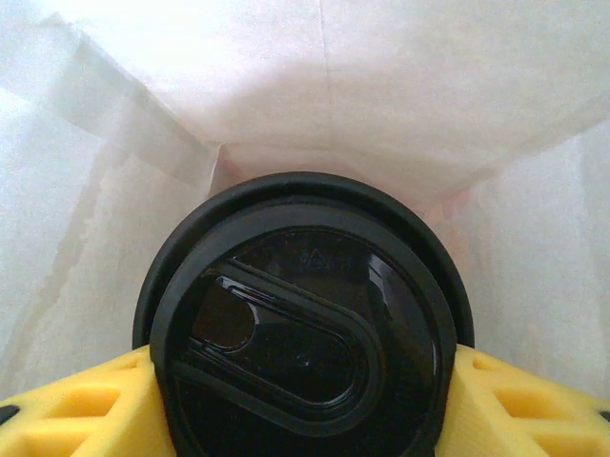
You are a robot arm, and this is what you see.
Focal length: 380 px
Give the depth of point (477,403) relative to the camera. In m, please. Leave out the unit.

0.071

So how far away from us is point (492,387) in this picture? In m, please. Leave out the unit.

0.071

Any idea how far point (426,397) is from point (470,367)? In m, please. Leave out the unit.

0.012

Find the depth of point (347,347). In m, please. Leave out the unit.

0.083

